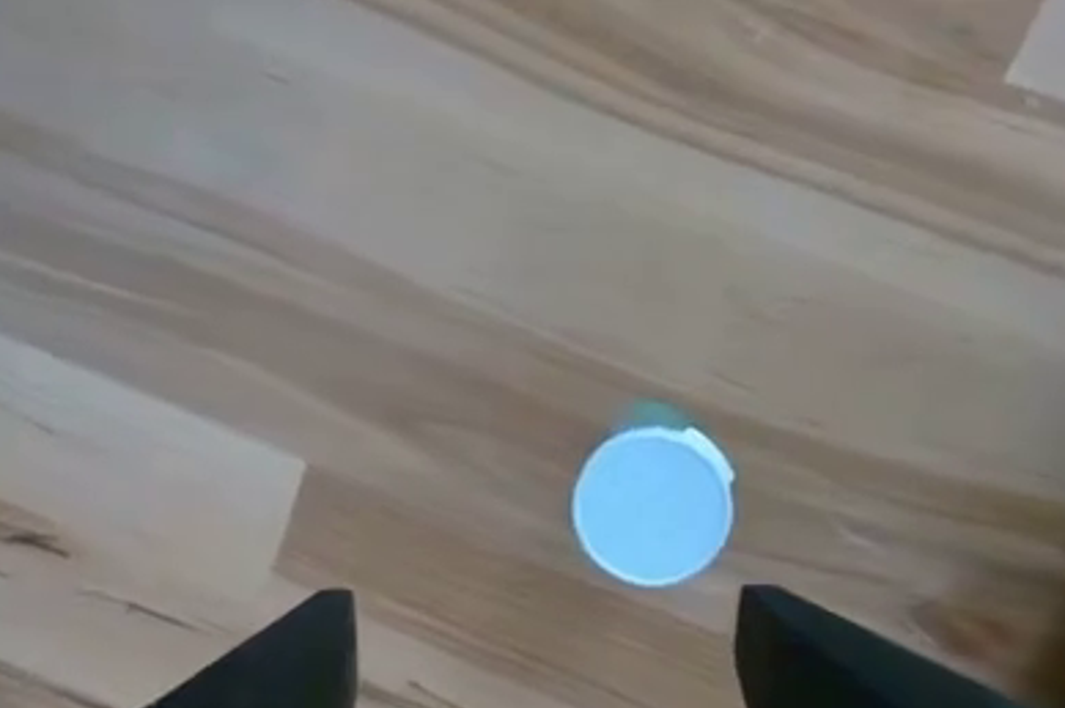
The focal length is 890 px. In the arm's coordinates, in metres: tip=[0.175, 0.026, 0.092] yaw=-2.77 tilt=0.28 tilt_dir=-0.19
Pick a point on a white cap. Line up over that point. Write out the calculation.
White cap: pixel (657, 478)
Going straight down, the gripper lands at: (602, 528)
Offset right in the picture ≈ 0.009 m
Offset up in the picture ≈ 0.009 m
Picture right, in the arm's axes = (cos(yaw), sin(yaw)) = (cos(-2.77), sin(-2.77)) = (-0.932, -0.363)
Picture up, in the arm's axes = (-sin(yaw), cos(yaw)) = (0.363, -0.932)
Move = offset right · picture right + offset up · picture up = 0.009 · (-0.932, -0.363) + 0.009 · (0.363, -0.932) = (-0.005, -0.012) m
New position = tip + move = (0.175, 0.026) + (-0.005, -0.012) = (0.170, 0.014) m
Length of the move = √((-0.005)² + (-0.012)²) = 0.013 m
Lined up before moving (within 0.02 m)? 0.013 < 0.02, so yes
